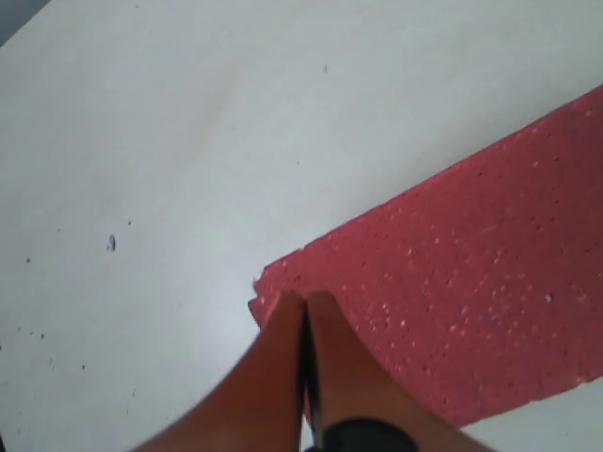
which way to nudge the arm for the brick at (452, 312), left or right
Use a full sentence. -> Relative to the gripper, the brick at (452, 312) is on the right.
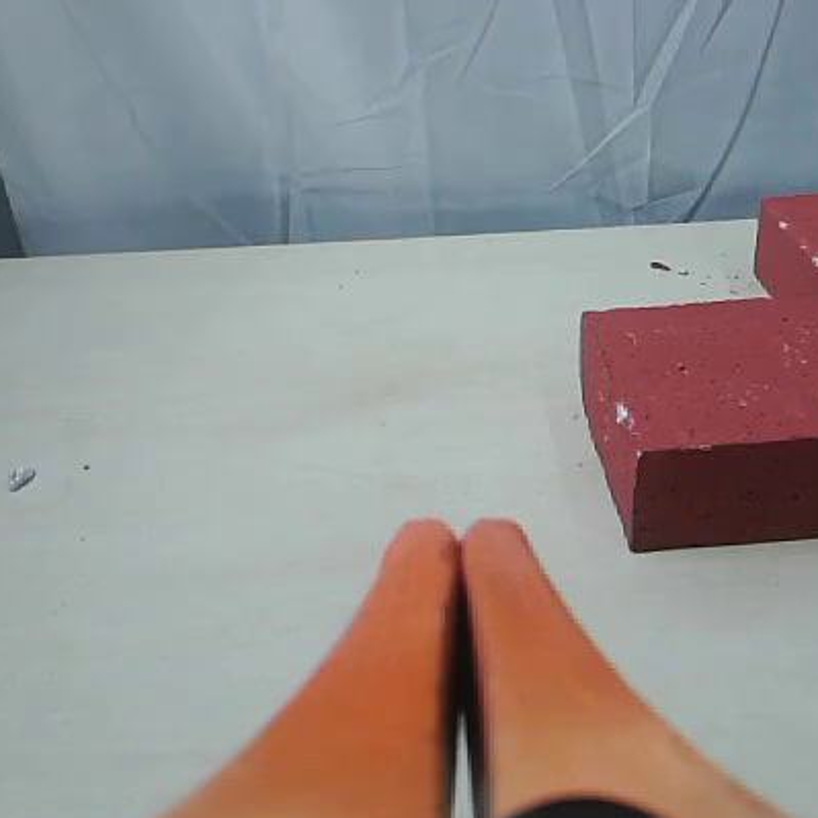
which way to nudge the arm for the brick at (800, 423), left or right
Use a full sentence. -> Relative to the gripper, the brick at (800, 423) is on the right.
